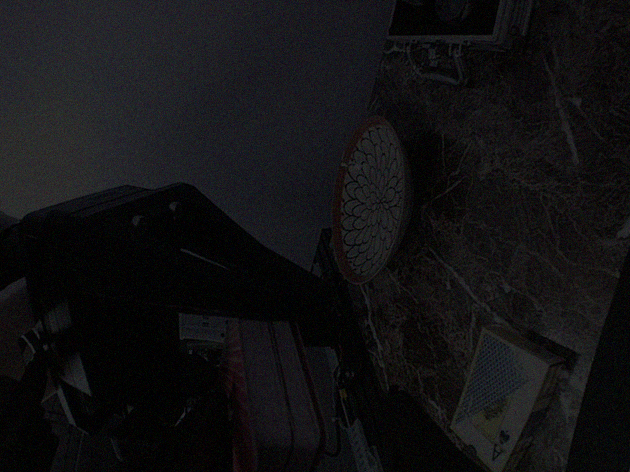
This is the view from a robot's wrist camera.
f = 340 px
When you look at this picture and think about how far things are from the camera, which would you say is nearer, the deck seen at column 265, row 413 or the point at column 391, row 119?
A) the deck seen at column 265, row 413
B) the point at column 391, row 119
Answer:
A
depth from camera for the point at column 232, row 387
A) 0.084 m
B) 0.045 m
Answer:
A
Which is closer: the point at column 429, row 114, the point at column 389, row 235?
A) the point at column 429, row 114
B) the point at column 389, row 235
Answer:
A
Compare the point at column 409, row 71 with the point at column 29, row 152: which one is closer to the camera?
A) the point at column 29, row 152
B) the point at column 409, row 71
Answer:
B
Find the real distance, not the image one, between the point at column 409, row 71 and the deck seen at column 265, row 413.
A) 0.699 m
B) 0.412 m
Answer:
B
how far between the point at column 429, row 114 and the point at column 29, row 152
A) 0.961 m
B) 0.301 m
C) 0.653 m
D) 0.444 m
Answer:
C
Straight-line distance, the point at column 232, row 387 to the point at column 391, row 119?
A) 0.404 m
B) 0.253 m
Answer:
A
